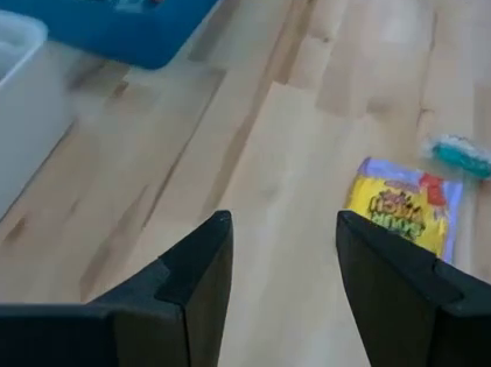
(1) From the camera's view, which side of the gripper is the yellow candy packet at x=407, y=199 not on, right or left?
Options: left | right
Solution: left
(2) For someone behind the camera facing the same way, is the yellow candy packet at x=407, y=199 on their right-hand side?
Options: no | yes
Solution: yes
